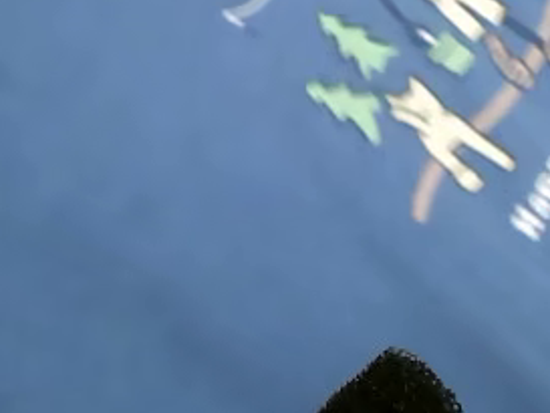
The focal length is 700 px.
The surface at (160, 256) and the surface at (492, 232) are 11 centimetres apart.
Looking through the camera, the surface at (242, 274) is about 21 centimetres away.
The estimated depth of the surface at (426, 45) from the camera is 24 centimetres.
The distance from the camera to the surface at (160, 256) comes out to 21 centimetres.
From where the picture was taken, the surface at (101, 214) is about 21 centimetres away.
